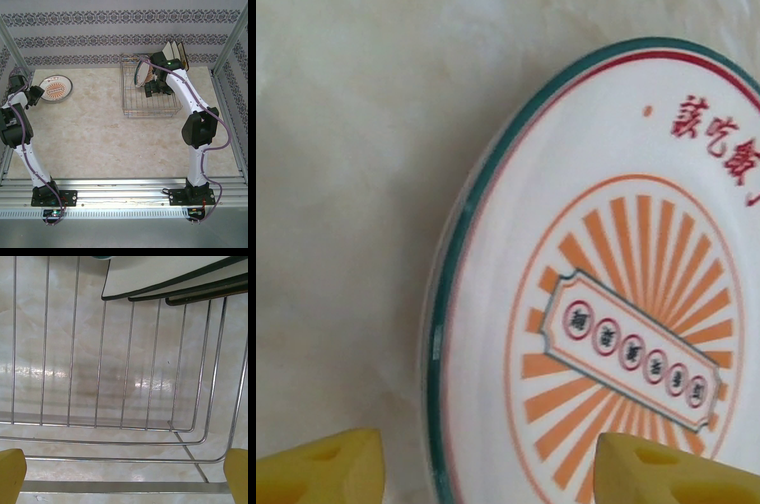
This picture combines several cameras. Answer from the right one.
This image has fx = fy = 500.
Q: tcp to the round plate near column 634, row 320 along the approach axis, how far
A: Approx. 88 millimeters
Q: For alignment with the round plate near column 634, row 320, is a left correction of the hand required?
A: No
